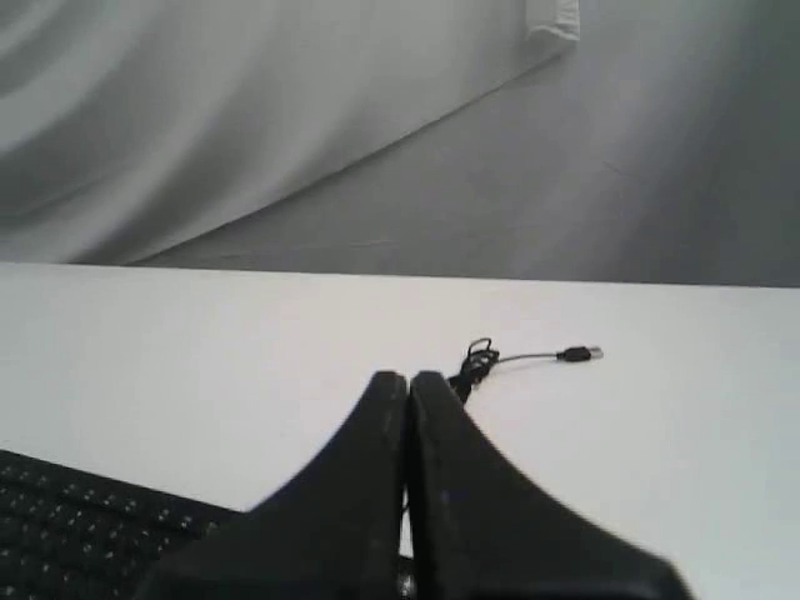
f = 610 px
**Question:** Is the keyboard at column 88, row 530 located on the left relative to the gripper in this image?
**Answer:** Yep.

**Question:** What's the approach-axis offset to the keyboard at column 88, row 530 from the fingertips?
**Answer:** ~22 centimetres.

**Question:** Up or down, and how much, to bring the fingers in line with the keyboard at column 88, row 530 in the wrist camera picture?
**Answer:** Down 22 centimetres.

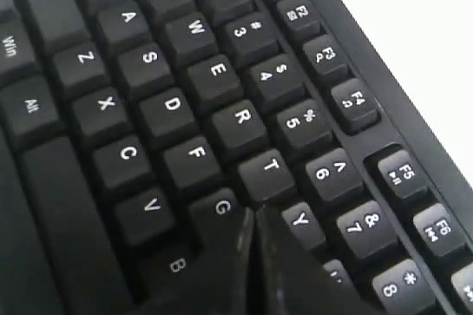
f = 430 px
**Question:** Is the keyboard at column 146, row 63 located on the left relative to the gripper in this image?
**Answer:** Yep.

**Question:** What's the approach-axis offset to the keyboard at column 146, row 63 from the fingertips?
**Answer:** ~4 centimetres.

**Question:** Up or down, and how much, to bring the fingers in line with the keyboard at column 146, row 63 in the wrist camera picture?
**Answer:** Up 5 centimetres.

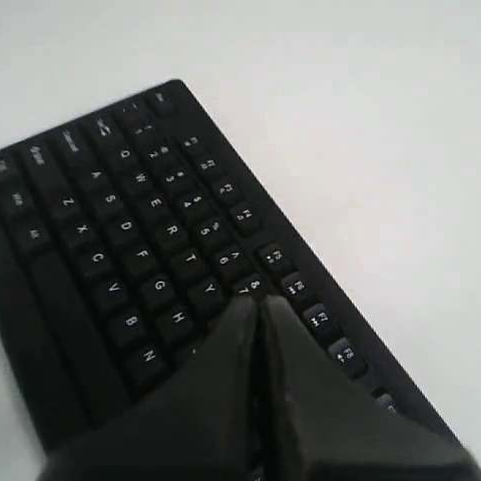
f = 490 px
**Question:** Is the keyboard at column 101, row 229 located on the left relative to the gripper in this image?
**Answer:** Yep.

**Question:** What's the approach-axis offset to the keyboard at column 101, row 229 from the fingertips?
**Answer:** ~13 centimetres.

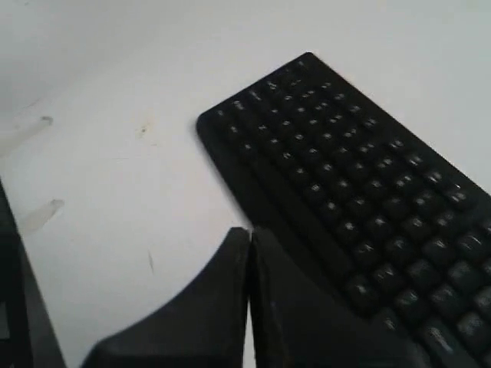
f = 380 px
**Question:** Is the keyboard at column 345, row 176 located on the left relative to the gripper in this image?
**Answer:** Nope.

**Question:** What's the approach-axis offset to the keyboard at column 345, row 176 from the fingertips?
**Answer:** ~17 centimetres.

